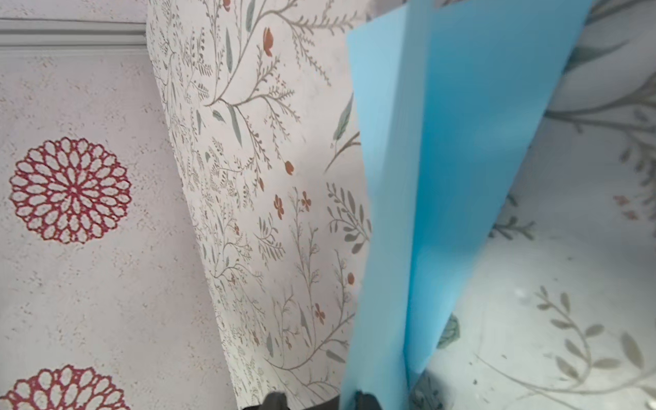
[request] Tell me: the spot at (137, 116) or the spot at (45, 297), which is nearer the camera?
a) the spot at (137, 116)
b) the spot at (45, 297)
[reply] b
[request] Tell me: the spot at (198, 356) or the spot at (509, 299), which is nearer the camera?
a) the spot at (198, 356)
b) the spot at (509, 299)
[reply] b
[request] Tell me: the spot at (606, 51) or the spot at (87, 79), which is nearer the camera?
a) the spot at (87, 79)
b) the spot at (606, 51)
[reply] b
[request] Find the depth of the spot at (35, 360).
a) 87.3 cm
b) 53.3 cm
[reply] b
